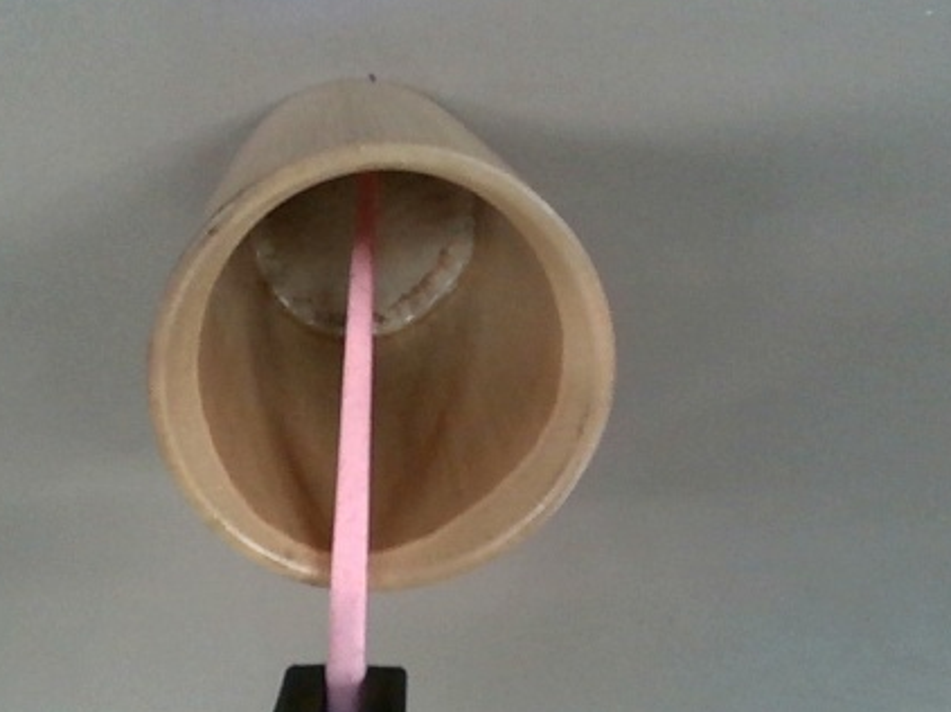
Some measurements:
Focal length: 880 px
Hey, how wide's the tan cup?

approx. 78 mm

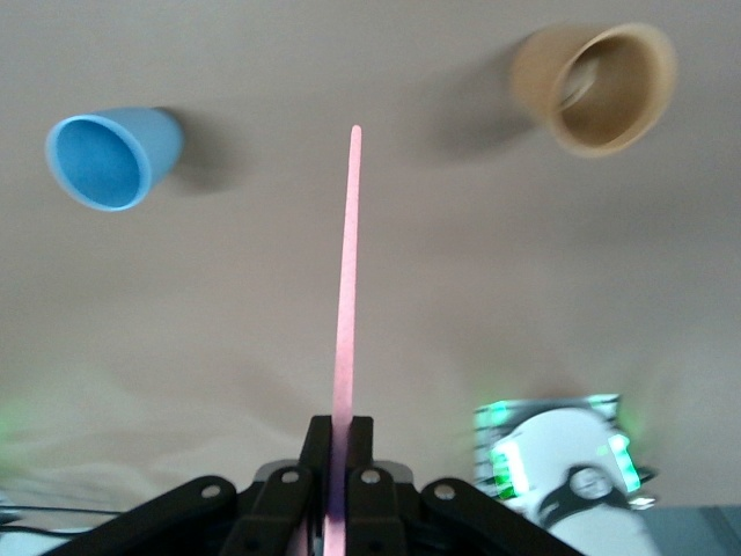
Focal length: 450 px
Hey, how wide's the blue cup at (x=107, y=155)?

approx. 80 mm

